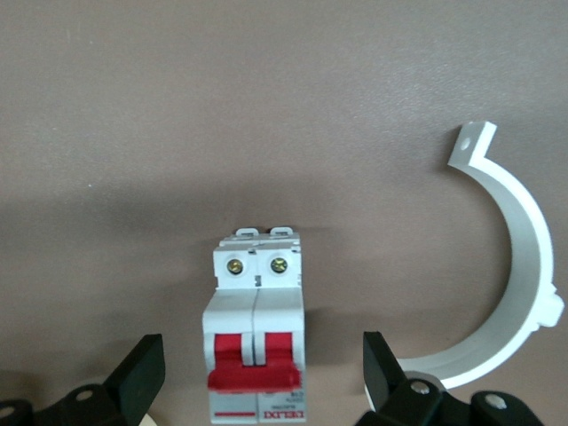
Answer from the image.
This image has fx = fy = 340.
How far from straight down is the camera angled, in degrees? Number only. 9
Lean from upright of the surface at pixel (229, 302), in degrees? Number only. 5
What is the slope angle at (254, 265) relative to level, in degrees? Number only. 11
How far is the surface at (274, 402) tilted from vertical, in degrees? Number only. 78
